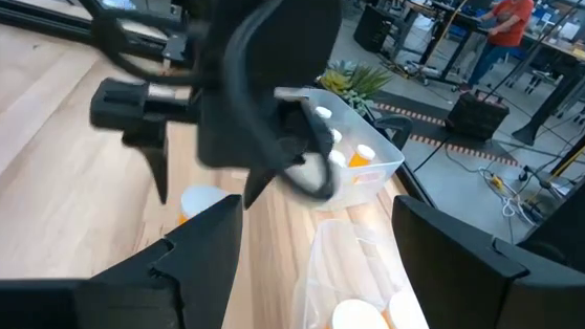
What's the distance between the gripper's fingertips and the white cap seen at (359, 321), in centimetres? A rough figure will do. About 18 centimetres.
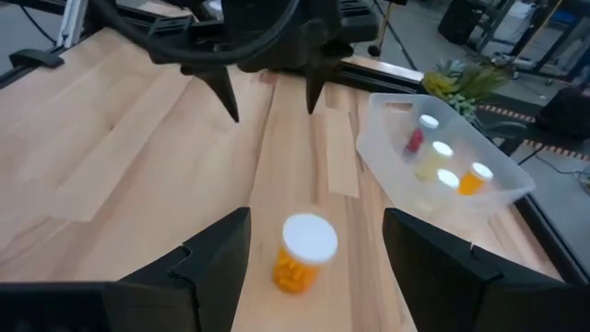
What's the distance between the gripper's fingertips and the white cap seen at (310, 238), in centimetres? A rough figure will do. About 13 centimetres.
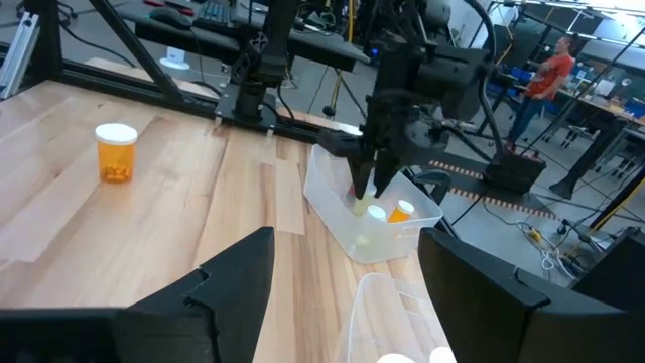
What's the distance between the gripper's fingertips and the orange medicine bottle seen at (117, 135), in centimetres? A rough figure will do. About 39 centimetres.
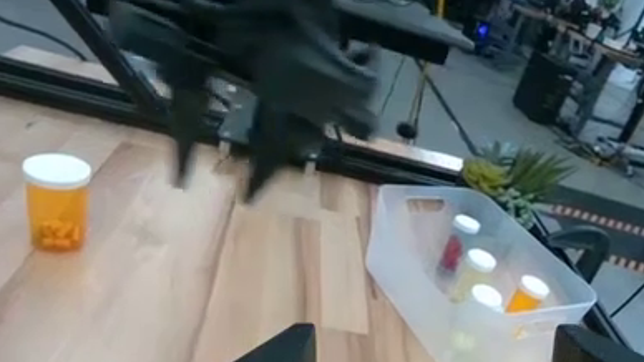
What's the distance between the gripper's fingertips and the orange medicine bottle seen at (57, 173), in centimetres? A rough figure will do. About 39 centimetres.
